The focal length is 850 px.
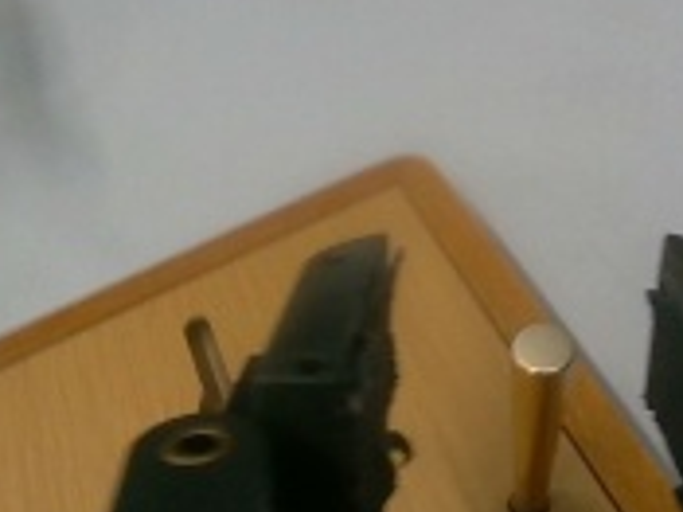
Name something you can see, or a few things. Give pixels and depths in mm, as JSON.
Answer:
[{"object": "short wooden peg", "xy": [536, 424], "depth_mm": 108}]

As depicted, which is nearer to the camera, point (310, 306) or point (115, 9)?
point (310, 306)

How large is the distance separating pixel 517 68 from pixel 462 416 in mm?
124

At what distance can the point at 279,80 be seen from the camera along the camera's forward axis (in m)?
0.258

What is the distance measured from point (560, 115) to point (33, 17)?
20.0 cm

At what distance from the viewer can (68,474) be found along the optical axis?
158 mm

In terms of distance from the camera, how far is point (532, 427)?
10.9 centimetres

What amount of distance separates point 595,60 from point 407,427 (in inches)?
5.19

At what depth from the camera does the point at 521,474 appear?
0.121m

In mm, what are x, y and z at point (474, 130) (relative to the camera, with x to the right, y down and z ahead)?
(36, -33, 222)

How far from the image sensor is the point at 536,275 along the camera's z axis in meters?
0.186

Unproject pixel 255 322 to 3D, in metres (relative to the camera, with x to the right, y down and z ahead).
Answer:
(-0.016, 0.013, 0.170)

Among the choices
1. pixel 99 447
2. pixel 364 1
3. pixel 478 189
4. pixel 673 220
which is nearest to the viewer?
pixel 99 447

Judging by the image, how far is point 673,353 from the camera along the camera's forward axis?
0.092m

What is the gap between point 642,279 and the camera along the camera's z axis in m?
0.178

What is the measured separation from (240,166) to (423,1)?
0.270ft

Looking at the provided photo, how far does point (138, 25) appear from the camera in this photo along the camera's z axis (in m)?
0.299

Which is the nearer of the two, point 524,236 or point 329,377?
point 329,377
